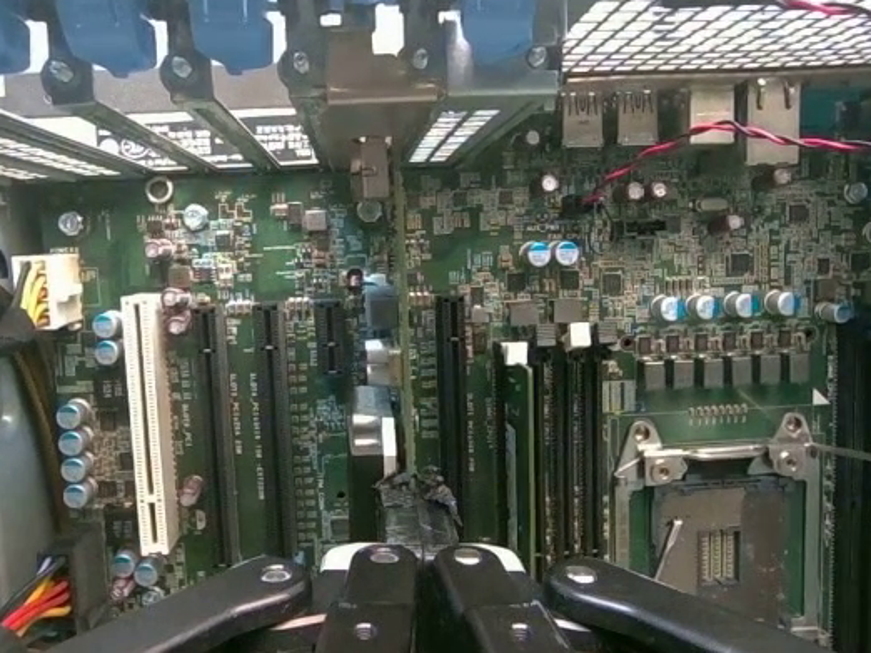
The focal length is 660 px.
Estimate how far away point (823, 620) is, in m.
0.241
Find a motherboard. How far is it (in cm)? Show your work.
Location: (586, 374)
Endpoints: (59, 350), (834, 385)
Apparent size = √((834 - 59)² + (385 - 350)²) = 776 px
Actual size ≈ 27.4 cm
Depth = focal length × actual size / apparent size = 660 × 27.4 / 776 = 23.3 cm
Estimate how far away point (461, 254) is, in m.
0.226
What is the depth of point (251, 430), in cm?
22.8
